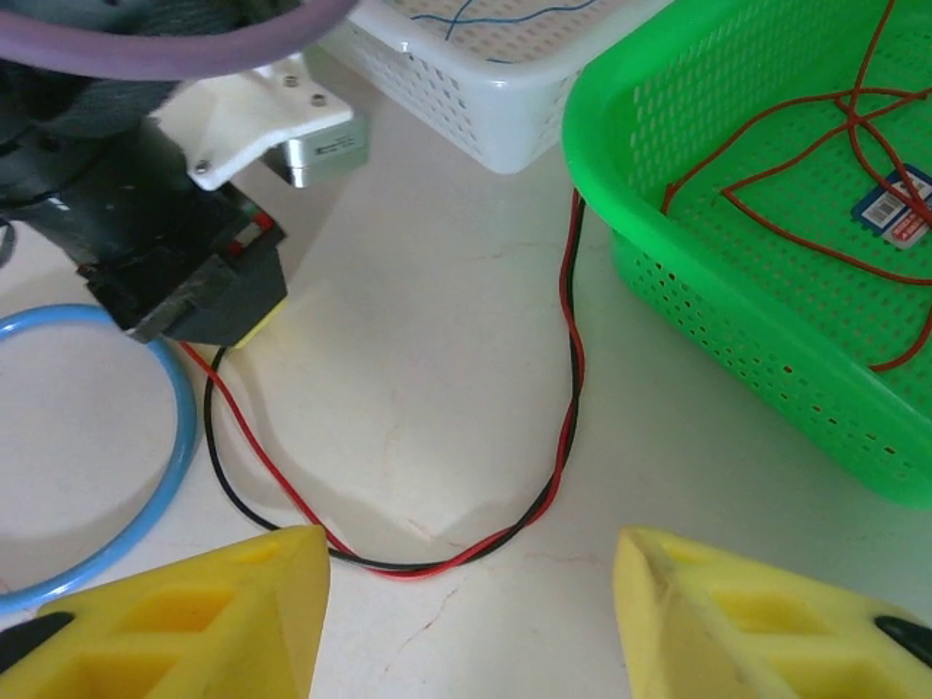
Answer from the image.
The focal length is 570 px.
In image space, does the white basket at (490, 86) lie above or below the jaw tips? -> Above.
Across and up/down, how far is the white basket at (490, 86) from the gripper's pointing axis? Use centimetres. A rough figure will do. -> right by 1 and up by 6
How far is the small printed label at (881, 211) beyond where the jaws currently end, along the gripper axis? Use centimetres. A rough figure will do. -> 24
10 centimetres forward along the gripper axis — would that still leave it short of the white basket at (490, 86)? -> Yes.
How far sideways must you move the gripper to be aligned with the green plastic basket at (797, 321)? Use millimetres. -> right by 108
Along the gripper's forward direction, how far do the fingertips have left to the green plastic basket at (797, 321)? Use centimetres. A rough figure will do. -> 10
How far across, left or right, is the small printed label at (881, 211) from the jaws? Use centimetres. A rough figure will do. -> right by 23
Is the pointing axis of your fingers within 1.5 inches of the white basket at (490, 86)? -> No.
